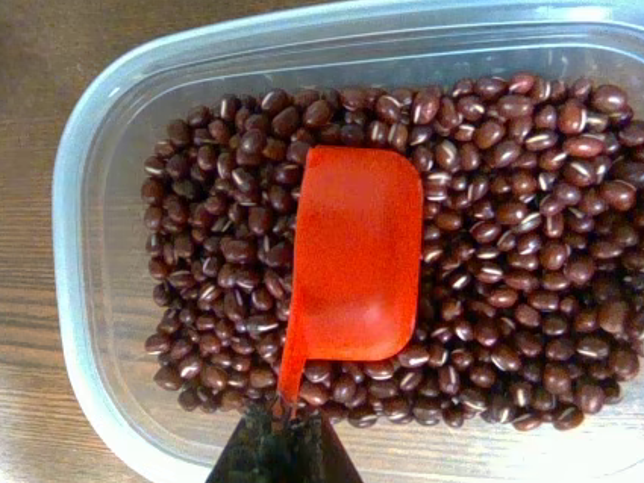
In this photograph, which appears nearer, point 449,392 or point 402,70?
point 449,392

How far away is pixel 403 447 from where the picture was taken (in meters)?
0.185

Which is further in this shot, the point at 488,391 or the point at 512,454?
the point at 512,454

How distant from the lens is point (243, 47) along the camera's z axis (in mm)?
182

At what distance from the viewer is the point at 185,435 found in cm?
20.0

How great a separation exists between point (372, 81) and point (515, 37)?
48 mm

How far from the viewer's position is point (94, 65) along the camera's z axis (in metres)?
0.203

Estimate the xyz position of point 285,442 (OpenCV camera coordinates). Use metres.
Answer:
(-0.006, 0.031, 0.075)

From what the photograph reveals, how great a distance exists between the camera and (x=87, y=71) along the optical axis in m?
0.204

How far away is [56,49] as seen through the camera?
206 millimetres

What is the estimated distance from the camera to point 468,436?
0.590 feet

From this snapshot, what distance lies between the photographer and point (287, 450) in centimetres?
7.2

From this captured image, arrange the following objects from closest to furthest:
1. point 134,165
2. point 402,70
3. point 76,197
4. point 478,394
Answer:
point 76,197, point 478,394, point 402,70, point 134,165

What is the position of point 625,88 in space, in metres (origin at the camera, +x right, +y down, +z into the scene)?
(0.096, -0.048, 0.161)

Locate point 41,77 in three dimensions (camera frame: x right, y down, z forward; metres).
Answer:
(-0.123, -0.072, 0.209)

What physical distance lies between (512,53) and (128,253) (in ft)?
0.533

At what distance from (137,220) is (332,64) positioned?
0.099 meters

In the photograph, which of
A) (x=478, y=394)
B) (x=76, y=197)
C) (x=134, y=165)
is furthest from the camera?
(x=134, y=165)

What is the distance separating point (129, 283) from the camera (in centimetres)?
20.3

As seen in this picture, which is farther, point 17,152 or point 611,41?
point 17,152

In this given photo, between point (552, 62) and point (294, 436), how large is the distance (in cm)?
14.5

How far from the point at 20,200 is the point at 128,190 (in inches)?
2.32
